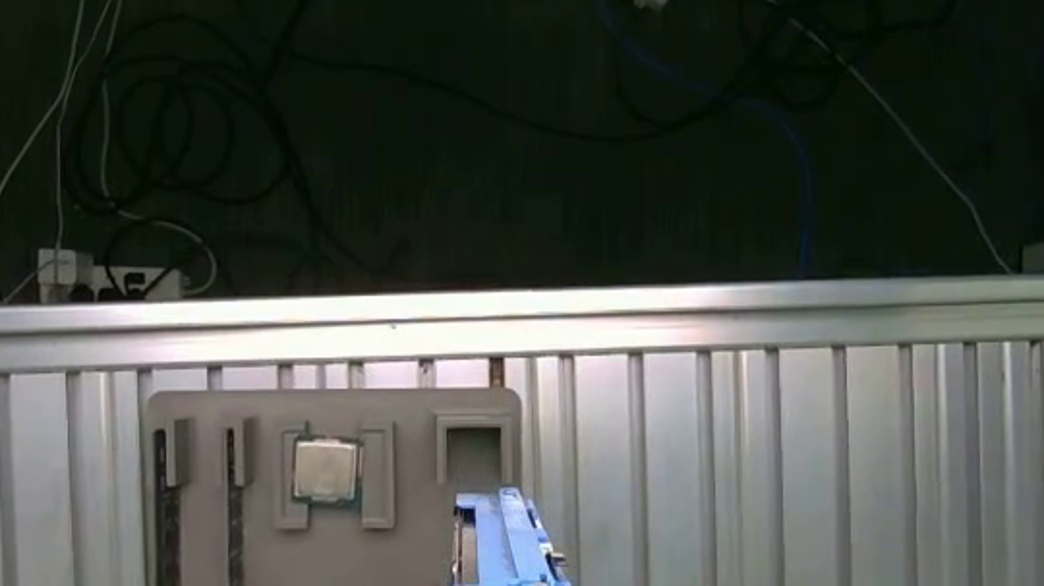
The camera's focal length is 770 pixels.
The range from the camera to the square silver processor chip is 41.3 centimeters.
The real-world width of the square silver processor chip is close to 3.4 centimeters.
